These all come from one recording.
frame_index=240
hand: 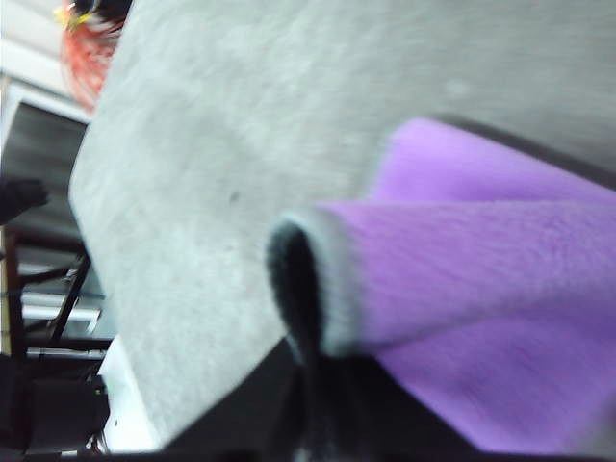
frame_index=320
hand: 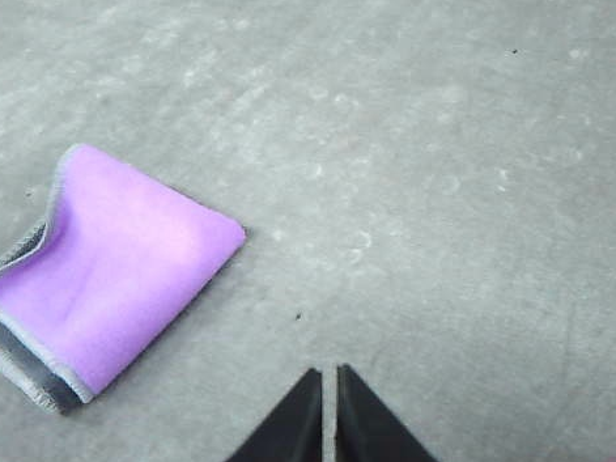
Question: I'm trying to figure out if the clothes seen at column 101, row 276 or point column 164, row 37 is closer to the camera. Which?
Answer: The clothes seen at column 101, row 276

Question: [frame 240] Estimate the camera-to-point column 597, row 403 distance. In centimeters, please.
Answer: 12.6 cm

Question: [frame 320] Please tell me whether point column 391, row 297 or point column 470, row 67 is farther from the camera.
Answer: Point column 470, row 67

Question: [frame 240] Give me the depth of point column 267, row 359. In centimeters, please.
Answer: 9.8 cm

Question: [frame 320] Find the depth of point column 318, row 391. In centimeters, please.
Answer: 11.2 cm

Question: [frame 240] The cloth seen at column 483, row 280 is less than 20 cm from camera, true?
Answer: Yes

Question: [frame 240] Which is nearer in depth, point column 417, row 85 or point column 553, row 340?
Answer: Point column 553, row 340

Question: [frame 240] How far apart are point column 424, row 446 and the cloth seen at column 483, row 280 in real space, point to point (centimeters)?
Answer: 4.5 cm

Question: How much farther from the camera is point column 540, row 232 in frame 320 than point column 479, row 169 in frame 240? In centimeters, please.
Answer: 15.2 cm

